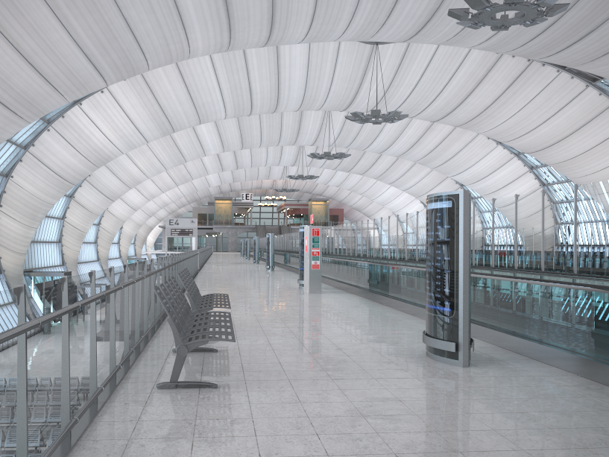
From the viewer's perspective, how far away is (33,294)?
3639mm

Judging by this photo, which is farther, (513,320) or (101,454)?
(513,320)

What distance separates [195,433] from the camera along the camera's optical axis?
14.6 ft

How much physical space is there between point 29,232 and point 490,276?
144 ft

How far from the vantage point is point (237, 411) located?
507cm

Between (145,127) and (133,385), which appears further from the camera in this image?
(145,127)

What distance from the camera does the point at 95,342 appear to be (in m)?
5.26

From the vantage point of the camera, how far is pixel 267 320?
11.3 m

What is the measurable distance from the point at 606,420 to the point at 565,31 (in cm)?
3065

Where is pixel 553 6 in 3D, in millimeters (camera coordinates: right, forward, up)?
(8367, 22519, 7465)

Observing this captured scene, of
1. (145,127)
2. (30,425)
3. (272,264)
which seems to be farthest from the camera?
(145,127)

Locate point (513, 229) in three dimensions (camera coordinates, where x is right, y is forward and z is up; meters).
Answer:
(3.71, 11.85, -0.02)

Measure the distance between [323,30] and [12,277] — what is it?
2882 centimetres

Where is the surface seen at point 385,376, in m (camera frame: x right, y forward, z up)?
(0.79, 6.51, -1.46)

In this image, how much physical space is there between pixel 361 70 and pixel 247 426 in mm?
42407

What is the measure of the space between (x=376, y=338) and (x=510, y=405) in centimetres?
389

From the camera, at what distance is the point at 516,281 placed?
8.23 metres

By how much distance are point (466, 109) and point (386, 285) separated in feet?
123

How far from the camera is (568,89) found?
45609mm

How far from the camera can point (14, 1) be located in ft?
79.2

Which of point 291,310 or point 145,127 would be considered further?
point 145,127

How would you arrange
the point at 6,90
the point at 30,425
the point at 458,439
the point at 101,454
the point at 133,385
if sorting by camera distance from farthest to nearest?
the point at 6,90 > the point at 133,385 > the point at 458,439 > the point at 101,454 > the point at 30,425

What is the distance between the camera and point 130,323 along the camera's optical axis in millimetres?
7719
